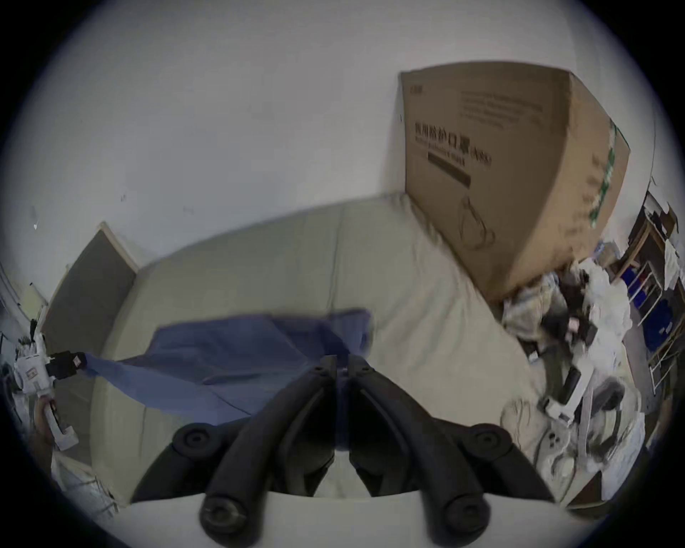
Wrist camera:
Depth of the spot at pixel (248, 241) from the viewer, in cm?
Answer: approximately 69.6 cm
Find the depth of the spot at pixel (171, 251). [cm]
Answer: approximately 79.6 cm
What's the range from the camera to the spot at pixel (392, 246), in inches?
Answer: approximately 21.9 in
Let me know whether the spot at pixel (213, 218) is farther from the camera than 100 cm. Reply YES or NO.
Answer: NO
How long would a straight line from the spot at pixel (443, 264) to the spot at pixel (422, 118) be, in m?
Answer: approximately 0.448 m
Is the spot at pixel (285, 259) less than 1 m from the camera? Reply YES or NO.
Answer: YES
